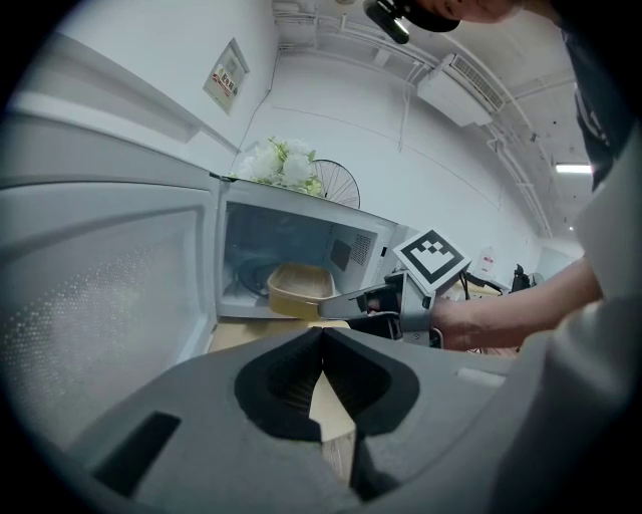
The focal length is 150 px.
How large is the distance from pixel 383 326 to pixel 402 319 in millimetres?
62

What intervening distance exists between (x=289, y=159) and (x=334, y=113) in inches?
76.89

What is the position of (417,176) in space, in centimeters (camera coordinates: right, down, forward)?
(130.3, -106.3, 170.4)

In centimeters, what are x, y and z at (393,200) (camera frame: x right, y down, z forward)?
(92.8, -69.9, 176.6)

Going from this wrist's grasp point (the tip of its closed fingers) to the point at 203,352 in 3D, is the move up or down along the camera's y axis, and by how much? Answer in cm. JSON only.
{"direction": "down", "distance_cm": 8.9}

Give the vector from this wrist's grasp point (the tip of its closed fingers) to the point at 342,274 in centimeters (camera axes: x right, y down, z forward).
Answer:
(5.2, 0.1, 30.6)

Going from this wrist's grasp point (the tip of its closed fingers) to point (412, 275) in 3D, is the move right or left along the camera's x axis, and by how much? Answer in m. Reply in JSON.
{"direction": "right", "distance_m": 0.085}

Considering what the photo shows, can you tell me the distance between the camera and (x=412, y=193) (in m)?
1.764

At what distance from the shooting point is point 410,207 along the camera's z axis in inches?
71.36

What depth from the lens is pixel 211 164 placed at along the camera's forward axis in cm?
102.9

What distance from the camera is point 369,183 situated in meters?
1.682

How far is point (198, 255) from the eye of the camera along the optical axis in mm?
159

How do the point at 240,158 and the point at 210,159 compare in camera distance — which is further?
the point at 240,158

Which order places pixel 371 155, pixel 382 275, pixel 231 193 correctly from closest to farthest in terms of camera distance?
1. pixel 231 193
2. pixel 382 275
3. pixel 371 155

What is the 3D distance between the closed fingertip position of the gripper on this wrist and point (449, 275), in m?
0.126

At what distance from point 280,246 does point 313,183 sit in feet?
1.027

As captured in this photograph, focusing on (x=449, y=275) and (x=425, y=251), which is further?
(x=425, y=251)

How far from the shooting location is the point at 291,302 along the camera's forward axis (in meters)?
0.213

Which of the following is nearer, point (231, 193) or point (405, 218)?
point (231, 193)

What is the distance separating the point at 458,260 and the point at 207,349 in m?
0.356

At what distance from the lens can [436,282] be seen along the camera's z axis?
4.94 inches

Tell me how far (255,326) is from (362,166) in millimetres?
1913

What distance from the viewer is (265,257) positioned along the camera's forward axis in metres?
0.485

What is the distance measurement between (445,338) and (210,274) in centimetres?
31.3

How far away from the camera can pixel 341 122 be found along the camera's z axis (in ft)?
4.765

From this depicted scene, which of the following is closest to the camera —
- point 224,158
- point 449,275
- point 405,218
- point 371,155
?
point 449,275

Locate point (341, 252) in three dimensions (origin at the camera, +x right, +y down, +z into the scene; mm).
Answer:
(60, -7, 436)
